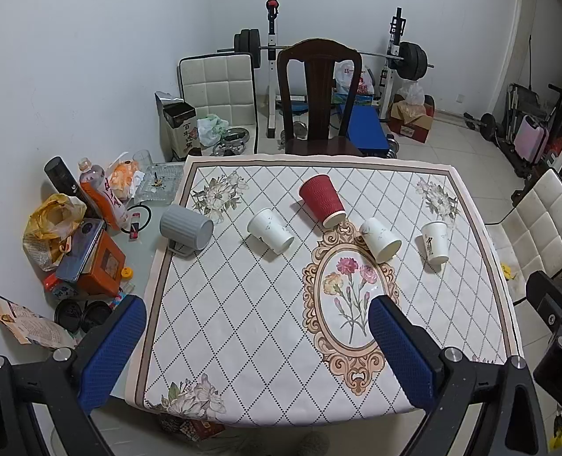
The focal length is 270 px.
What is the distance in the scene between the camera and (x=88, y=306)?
499mm

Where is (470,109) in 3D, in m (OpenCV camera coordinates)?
(2.247, -1.330, 2.360)

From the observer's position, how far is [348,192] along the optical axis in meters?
0.732

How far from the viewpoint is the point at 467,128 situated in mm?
2424

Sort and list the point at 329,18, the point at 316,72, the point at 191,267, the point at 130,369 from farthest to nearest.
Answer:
the point at 329,18 > the point at 316,72 > the point at 191,267 > the point at 130,369

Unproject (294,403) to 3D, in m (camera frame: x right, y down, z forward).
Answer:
(0.032, 0.323, 0.424)

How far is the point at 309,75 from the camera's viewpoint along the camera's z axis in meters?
1.171

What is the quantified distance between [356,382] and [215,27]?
8.021ft

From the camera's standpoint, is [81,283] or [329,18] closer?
[81,283]

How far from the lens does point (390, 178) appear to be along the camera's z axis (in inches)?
30.30

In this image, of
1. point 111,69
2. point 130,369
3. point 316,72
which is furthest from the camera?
point 316,72

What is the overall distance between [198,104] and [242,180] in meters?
0.903

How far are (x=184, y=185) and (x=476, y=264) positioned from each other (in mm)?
855

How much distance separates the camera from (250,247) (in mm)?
627

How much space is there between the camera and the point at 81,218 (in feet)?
1.655

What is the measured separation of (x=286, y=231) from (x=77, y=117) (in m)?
0.656

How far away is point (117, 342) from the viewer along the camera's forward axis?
0.085 meters

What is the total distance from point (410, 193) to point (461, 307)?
14.25 inches

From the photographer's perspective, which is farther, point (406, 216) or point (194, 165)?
point (194, 165)

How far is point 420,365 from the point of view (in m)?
0.077

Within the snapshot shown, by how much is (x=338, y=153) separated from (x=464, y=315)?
107.1 cm

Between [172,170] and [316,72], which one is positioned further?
[316,72]

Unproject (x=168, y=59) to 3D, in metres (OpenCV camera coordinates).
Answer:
(-0.553, -0.853, 1.091)
